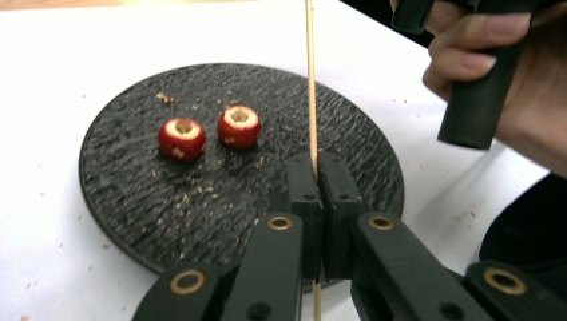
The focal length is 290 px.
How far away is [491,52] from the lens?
134mm

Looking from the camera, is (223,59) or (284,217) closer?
(284,217)

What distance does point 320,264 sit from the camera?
8.1 centimetres

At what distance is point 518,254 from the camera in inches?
6.37

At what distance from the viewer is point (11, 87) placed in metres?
0.22

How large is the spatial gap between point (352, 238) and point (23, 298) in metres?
0.15

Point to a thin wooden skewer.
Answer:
(309, 80)

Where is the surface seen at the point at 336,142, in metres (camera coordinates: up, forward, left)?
(0.015, 0.233, -0.042)

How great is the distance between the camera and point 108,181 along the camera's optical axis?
15.7 cm

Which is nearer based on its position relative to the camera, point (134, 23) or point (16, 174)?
point (16, 174)

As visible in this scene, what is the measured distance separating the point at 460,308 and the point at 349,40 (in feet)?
1.43

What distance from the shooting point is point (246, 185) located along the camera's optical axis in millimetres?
189

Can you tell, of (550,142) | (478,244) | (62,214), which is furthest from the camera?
(478,244)

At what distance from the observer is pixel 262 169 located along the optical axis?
20.2cm

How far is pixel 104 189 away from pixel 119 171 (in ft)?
0.05

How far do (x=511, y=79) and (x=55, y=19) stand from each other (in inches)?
15.85

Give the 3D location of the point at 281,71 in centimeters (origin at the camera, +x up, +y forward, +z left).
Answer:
(8.4, 27.5, 0.2)

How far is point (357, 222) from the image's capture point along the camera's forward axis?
0.234 feet

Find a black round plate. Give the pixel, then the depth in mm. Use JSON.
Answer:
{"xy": [121, 194], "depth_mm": 155}
